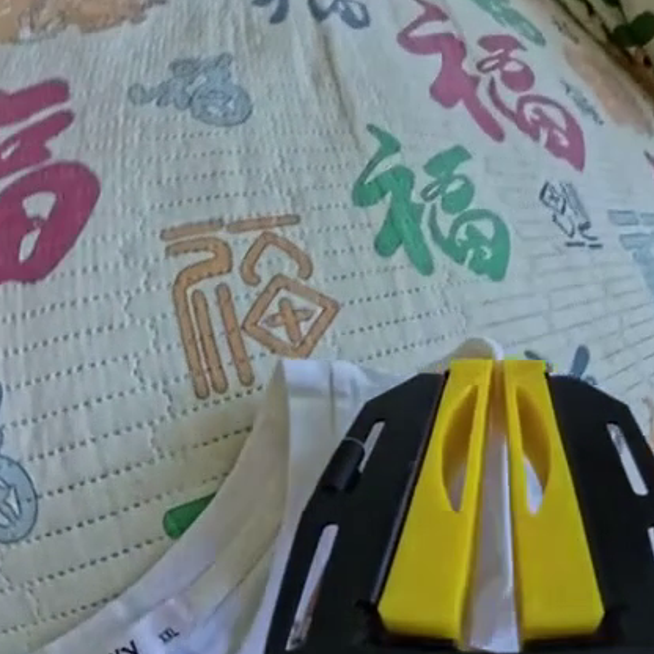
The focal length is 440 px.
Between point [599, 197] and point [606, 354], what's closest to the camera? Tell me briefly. Point [606, 354] is the nearer one.
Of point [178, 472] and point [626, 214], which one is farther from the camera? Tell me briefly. Point [626, 214], I'd say.
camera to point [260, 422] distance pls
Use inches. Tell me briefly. Point [260, 422] sits about 5.9 in away.
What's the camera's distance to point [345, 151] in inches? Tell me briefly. The camera is 8.5 in from point [345, 151].
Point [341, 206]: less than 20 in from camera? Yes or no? Yes
